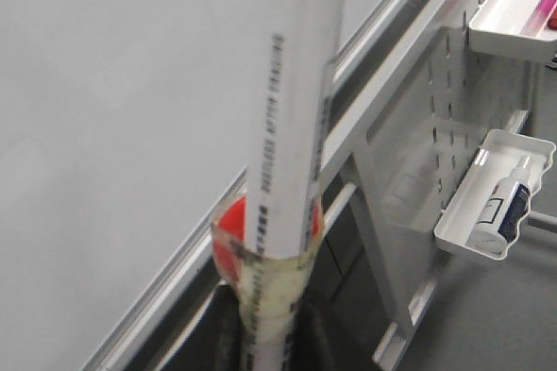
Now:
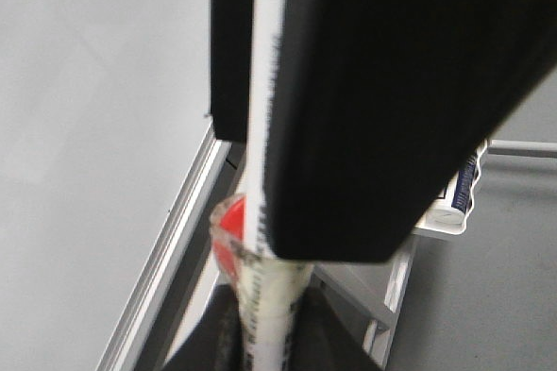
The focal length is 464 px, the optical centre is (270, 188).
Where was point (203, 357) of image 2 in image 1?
on the gripper
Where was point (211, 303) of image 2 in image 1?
on the gripper
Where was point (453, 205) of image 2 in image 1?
[499, 231]
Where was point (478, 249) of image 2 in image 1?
[491, 313]
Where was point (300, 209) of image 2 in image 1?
moved
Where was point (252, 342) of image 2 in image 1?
moved
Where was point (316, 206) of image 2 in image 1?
moved
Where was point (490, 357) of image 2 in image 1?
out of view
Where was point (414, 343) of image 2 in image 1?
out of view
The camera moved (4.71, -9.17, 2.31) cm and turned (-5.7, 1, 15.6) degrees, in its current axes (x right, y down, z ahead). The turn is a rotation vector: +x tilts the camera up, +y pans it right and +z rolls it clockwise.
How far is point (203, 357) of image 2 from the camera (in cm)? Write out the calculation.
Match in image 1: it moves with the camera, so can't triangulate
Depth: about 8.0 cm
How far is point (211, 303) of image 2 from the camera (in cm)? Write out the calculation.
Match in image 1: it moves with the camera, so can't triangulate
Depth: about 10.1 cm
